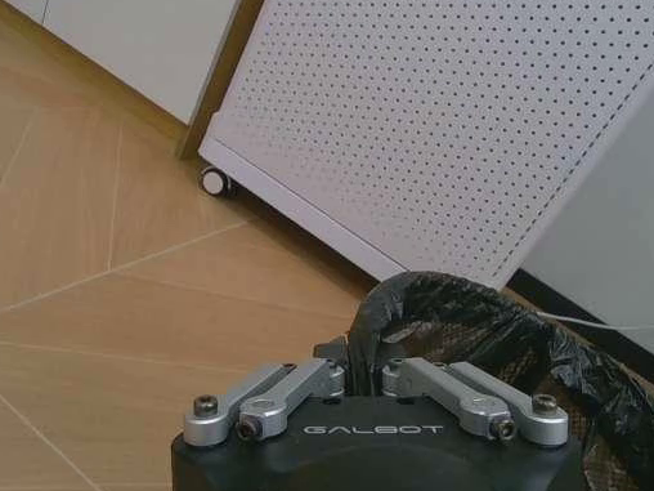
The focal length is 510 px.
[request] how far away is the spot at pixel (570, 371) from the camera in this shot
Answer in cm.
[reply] around 27.8 centimeters
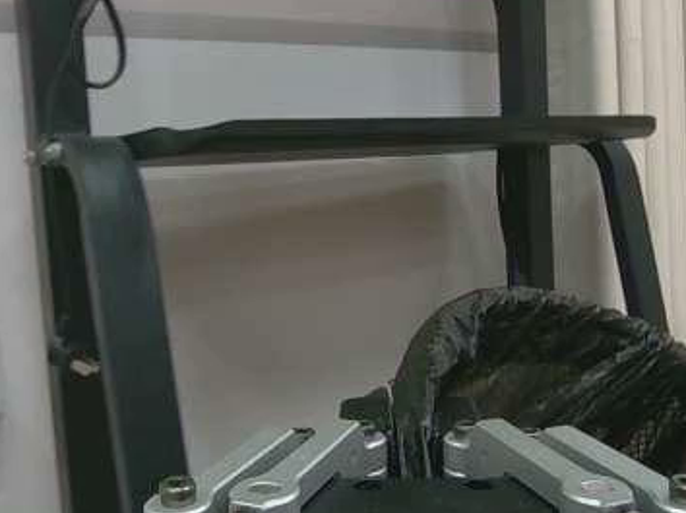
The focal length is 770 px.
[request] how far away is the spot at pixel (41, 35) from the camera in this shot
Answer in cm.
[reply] around 56.4 centimeters
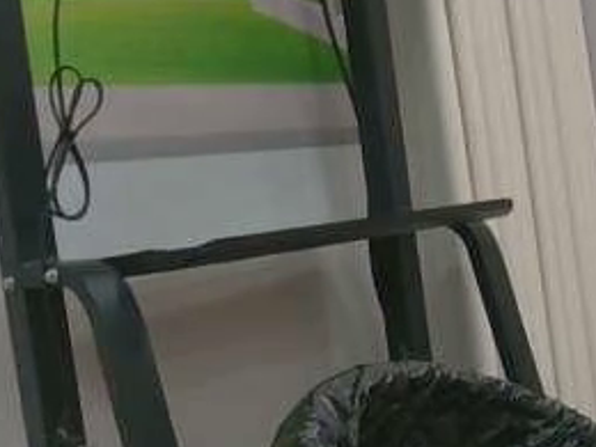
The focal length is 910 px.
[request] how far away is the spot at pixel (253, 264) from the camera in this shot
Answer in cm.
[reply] around 113.6 centimeters
